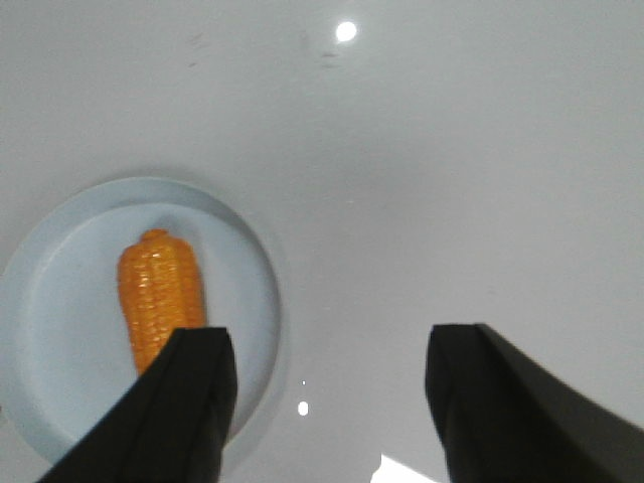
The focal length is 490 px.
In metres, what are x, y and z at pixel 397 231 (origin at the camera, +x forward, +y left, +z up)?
(0.321, -0.051, -0.001)

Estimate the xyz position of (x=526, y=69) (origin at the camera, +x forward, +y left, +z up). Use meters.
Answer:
(0.330, -0.137, 0.106)

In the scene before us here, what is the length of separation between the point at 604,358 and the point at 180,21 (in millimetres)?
352

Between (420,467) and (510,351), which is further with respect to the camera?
(420,467)

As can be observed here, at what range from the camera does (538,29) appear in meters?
0.33

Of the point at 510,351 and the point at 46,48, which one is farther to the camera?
the point at 46,48

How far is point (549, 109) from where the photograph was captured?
0.33 m

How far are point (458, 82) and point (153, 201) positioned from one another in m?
0.22

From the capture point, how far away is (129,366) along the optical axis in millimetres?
318

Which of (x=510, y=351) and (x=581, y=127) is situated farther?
(x=581, y=127)

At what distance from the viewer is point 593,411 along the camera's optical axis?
0.253 feet

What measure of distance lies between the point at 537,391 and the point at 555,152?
0.28 metres

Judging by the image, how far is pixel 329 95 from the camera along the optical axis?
1.097 ft

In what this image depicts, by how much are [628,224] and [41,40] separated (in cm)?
41.1

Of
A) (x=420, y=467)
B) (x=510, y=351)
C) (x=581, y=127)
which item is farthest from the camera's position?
(x=581, y=127)

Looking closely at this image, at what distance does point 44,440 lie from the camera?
308mm

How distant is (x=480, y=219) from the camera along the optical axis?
0.32 m

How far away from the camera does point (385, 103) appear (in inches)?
13.06

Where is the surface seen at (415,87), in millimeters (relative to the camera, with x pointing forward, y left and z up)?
(332, -64, 95)

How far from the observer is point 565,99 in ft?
1.07

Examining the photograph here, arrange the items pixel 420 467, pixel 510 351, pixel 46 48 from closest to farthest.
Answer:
pixel 510 351, pixel 420 467, pixel 46 48

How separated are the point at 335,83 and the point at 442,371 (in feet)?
0.88

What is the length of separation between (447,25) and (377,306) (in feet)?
0.63
